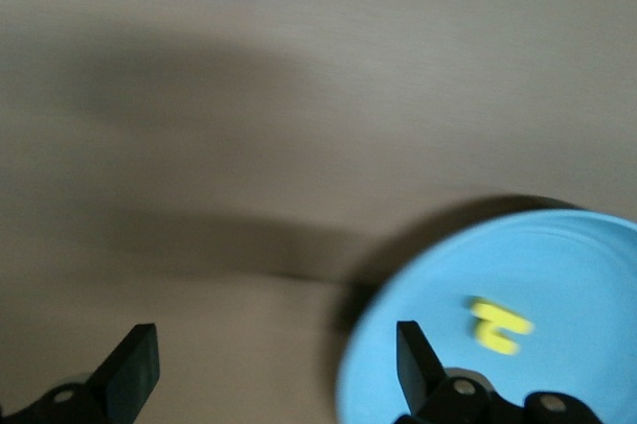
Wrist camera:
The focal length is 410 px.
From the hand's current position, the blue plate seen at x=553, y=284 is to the right.
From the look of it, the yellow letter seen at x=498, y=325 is 21.4 centimeters from the camera.
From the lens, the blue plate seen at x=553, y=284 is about 21.8 centimeters away.
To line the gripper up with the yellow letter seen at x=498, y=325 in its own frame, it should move 11.4 centimeters right and 2.3 centimeters down.
